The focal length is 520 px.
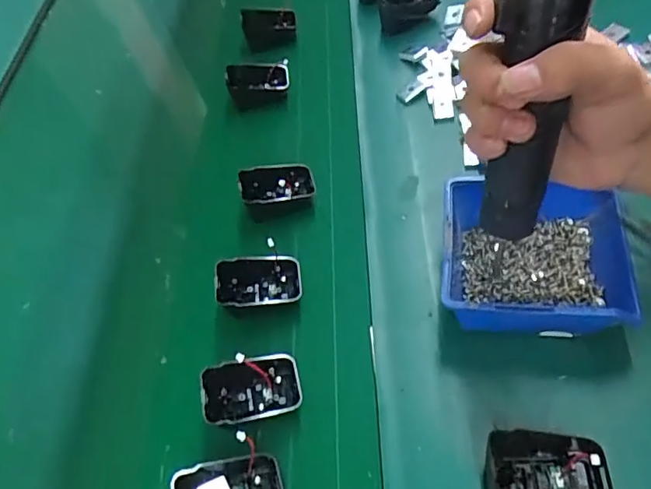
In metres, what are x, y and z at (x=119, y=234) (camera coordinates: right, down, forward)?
(-0.658, -0.031, 1.653)

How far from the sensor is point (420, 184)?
46.9 cm

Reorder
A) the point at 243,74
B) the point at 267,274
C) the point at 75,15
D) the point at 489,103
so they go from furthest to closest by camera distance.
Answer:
the point at 75,15, the point at 243,74, the point at 267,274, the point at 489,103

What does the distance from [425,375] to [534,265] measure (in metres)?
0.114

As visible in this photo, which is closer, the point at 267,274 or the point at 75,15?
the point at 267,274

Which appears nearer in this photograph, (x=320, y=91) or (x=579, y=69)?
(x=579, y=69)

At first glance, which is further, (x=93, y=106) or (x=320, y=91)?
(x=93, y=106)

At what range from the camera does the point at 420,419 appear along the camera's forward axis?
1.179 ft

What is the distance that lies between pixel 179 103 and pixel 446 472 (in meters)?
1.384

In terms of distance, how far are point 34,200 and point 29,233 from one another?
0.170 meters

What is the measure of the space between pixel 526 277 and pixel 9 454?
1.133m

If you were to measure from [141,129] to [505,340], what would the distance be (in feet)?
4.714

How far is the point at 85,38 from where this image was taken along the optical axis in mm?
1341

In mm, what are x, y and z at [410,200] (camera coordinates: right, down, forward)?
(76, -39, 463)

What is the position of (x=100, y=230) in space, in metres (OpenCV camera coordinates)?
(-0.704, -0.045, 1.622)

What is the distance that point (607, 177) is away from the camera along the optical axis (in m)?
0.284

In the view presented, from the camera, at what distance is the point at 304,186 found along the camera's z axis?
49.0 centimetres

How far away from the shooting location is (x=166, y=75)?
4.646ft

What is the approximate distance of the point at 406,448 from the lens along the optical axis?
0.345 meters

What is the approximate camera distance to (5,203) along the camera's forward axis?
1.482 meters

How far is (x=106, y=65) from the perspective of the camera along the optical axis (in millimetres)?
1411

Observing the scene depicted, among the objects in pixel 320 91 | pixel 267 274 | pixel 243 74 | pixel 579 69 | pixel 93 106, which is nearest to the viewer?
pixel 579 69

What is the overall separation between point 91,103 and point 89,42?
0.179 m
